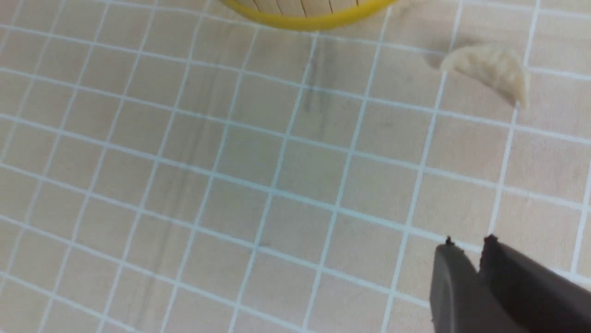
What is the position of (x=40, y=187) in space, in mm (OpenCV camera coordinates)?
(-219, 11, 350)

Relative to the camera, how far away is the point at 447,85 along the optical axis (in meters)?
0.289

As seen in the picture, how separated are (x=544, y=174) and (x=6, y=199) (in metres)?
0.413

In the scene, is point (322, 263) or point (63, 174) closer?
point (322, 263)

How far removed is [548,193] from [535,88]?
0.069 metres

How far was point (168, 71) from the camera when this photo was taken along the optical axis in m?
0.344

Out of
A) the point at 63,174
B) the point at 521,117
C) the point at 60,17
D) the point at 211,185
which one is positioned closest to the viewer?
the point at 521,117

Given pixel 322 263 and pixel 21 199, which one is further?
pixel 21 199

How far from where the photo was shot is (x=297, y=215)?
29.4 centimetres

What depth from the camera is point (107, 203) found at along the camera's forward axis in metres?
0.332

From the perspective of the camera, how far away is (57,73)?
0.372 metres

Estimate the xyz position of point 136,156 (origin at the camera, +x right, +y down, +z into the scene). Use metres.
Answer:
(-0.133, -0.014, 0.335)

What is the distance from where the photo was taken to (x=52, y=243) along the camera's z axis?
13.22 inches

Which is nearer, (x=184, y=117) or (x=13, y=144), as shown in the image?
(x=184, y=117)

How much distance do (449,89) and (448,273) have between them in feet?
0.722

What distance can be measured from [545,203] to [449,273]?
0.666 feet

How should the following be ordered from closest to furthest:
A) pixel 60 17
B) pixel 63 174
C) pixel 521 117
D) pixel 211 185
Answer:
pixel 521 117
pixel 211 185
pixel 63 174
pixel 60 17

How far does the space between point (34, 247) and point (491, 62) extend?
36.5 centimetres

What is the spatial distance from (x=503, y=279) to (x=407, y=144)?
0.202 metres

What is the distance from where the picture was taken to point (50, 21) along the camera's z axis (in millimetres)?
387

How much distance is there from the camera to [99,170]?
34.0 centimetres

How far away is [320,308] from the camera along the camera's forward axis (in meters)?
0.277

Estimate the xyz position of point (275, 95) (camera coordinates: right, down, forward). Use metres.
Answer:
(-0.021, -0.060, 0.317)
